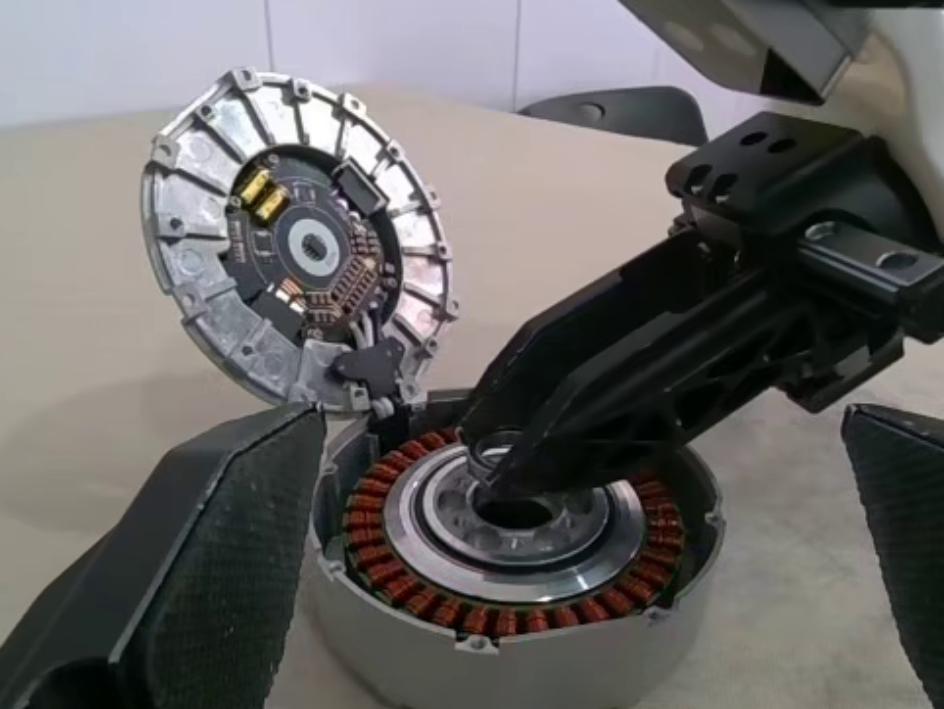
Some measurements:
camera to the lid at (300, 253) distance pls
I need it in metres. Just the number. 0.189
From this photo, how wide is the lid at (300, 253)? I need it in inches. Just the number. 3.4
